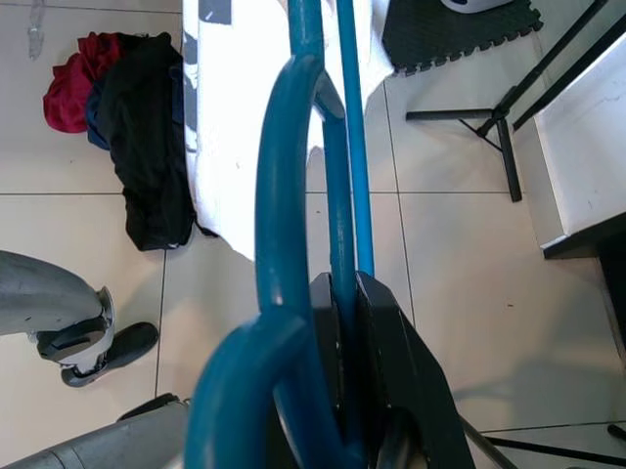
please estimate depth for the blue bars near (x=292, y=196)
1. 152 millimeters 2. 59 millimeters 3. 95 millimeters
2.
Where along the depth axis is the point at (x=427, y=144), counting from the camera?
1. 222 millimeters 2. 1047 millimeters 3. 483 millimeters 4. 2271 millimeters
2.
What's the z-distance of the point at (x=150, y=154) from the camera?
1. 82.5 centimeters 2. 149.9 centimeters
1.
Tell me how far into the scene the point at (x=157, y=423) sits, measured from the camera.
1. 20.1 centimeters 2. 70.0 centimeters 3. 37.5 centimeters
3.
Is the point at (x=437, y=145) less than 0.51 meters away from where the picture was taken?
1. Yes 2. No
2.
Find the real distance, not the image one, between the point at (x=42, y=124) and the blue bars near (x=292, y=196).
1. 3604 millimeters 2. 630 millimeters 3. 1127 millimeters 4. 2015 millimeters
3.
